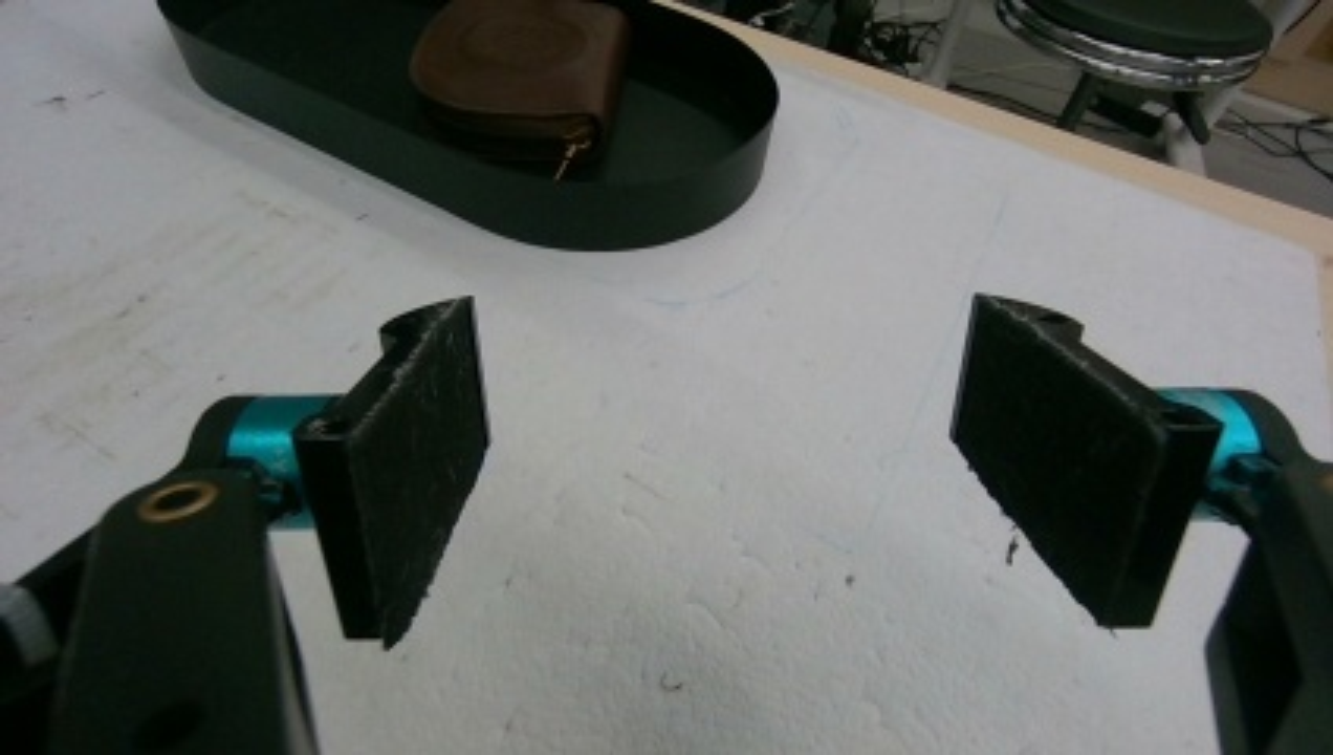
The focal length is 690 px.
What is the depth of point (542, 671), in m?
0.157
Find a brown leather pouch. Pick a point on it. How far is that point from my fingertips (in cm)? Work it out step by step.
Where the fingertips would meet: pixel (719, 416), depth ~ 11.2 cm
Brown leather pouch: pixel (517, 70), depth ~ 28.0 cm
Forward = object depth - fingertip depth = 28.0 - 11.2 = 16.8 cm
Right of the fingertips ~ -7.0 cm
Down from the fingertips ~ -13.2 cm
Distance = sqrt(forward**2 + right**2 + down**2) = sqrt(16.8**2 + (-7.0)**2 + (-13.2)**2) = 22.5 cm
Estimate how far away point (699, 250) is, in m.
0.261
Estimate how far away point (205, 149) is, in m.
0.277
